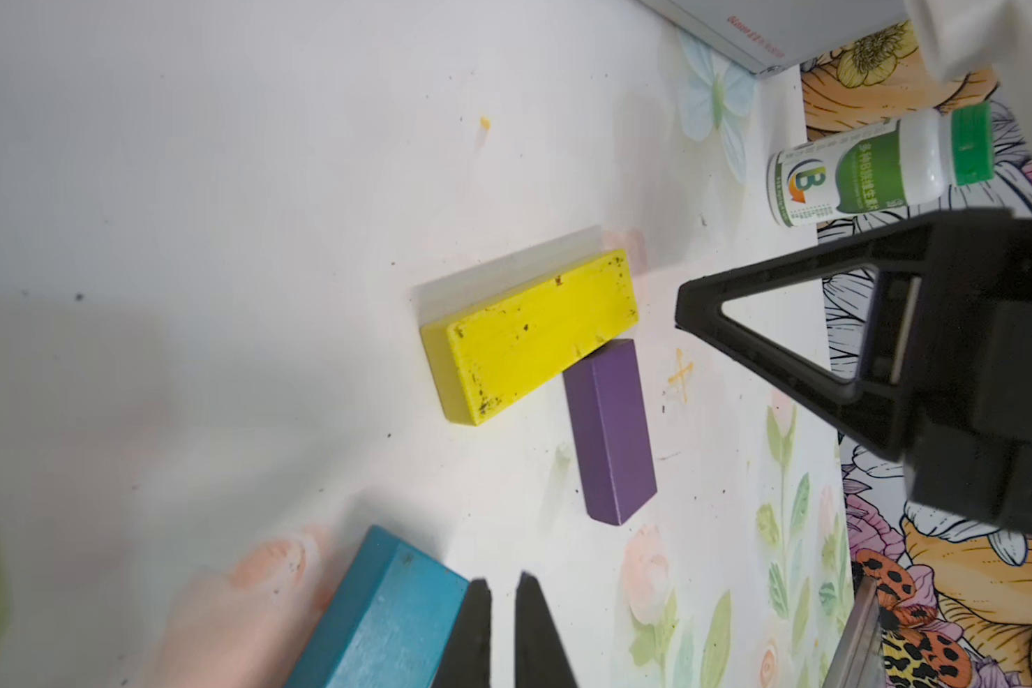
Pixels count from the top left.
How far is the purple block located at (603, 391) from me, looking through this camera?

170 millimetres

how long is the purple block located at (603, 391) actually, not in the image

62 millimetres

